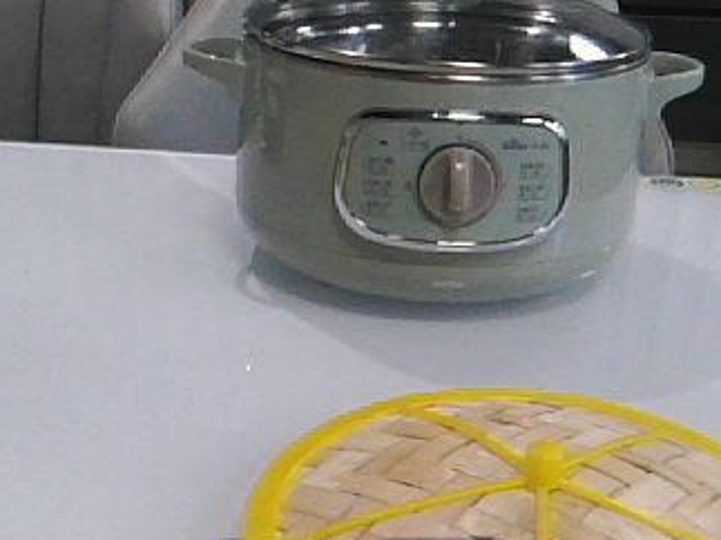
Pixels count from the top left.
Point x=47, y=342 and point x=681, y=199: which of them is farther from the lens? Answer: point x=681, y=199
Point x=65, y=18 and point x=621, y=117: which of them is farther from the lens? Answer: point x=65, y=18
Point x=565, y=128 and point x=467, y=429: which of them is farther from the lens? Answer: point x=565, y=128
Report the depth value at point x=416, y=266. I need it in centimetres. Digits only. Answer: 58.4
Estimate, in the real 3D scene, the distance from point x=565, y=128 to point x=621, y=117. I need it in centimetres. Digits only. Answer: 4.5
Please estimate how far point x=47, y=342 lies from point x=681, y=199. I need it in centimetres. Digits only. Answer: 49.0
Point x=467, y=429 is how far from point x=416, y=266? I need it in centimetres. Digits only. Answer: 16.2
